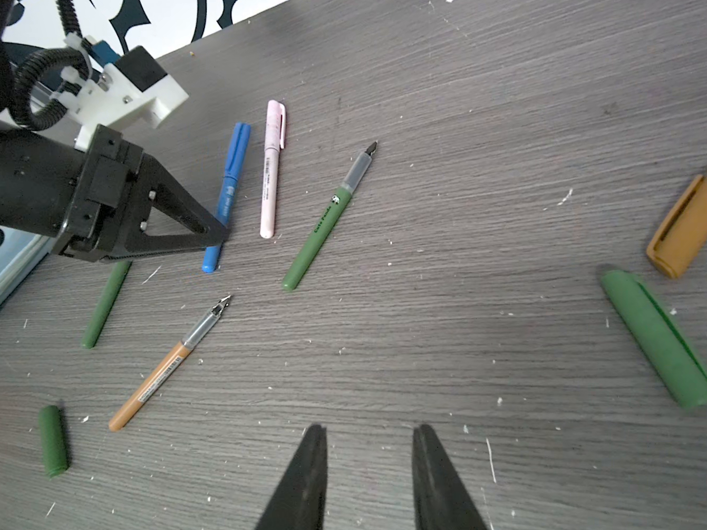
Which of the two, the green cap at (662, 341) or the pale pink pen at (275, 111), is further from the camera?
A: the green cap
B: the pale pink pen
B
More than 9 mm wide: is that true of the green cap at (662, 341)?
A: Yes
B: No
A
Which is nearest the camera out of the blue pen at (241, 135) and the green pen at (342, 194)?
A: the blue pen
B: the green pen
B
